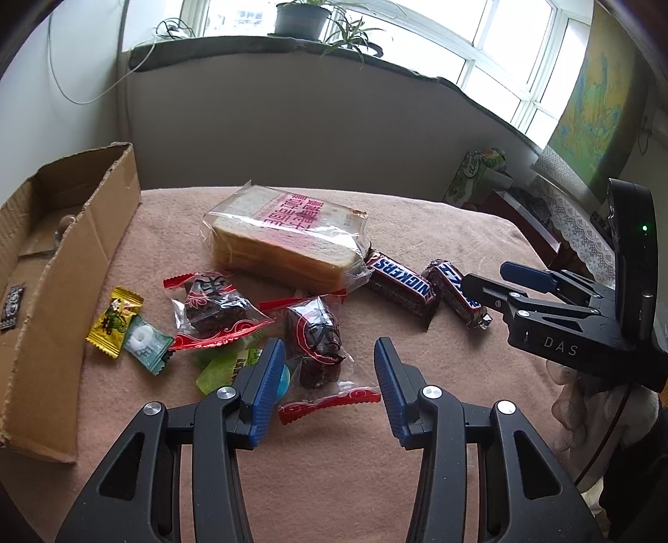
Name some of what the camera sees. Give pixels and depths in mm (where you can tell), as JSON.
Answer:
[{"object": "soft cellophane-wrapped dark sweet", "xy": [317, 334], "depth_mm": 130}, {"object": "cardboard box", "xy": [83, 250]}, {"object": "squashy bagged bread", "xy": [284, 234], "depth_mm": 165}]

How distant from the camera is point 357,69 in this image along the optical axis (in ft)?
1.618

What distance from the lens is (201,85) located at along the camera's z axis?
0.432 metres

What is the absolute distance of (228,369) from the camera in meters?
0.126

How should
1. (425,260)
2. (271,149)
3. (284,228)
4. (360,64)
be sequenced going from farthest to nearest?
(271,149)
(360,64)
(425,260)
(284,228)

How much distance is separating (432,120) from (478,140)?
23.4 centimetres

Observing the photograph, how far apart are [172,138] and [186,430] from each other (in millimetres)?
715

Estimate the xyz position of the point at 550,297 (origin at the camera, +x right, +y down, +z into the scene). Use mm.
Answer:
(321, 28, 270)

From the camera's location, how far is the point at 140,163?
20.70 inches

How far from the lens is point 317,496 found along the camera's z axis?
98 mm

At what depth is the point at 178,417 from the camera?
65 mm

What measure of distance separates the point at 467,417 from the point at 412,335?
123 millimetres

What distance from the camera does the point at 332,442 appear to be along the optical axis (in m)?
0.121

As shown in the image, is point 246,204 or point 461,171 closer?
point 246,204

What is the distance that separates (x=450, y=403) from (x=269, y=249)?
0.134 meters

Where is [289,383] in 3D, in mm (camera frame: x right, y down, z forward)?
(-20, 54, 122)

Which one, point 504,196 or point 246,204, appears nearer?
point 246,204

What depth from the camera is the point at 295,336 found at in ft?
0.433
